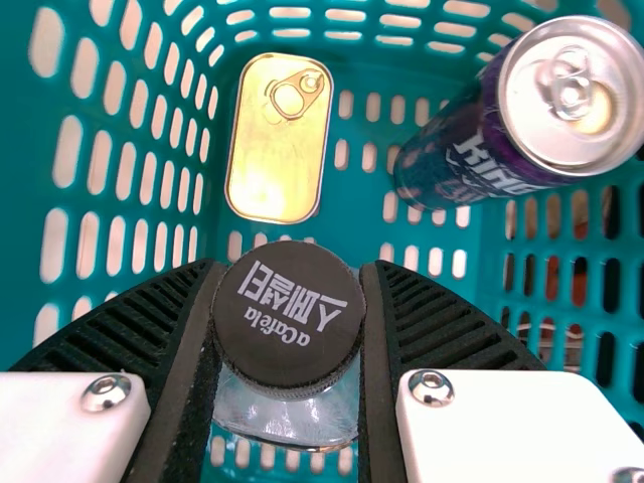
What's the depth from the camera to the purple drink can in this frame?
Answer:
14.6 cm
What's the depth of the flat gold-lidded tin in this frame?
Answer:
23.3 cm
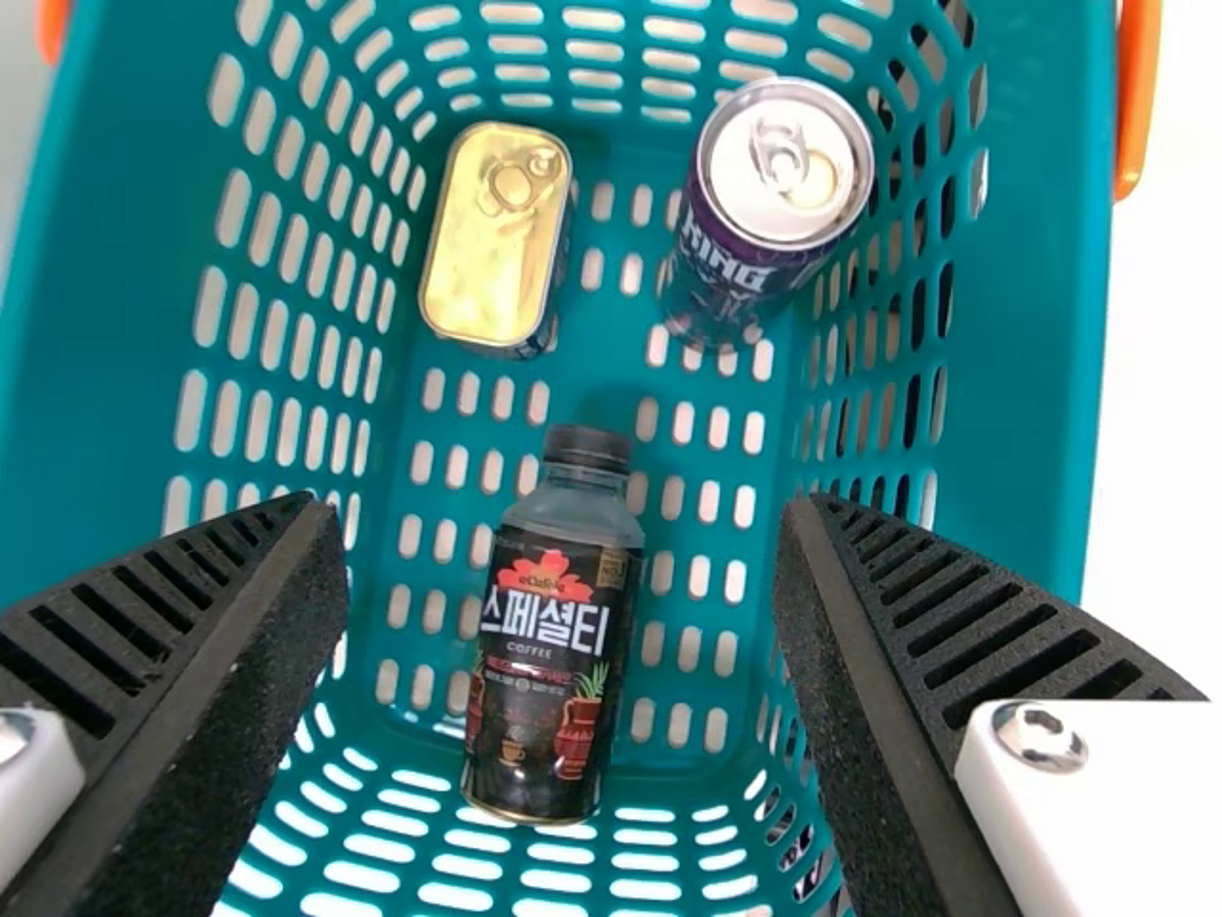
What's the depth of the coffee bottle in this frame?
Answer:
29.9 cm
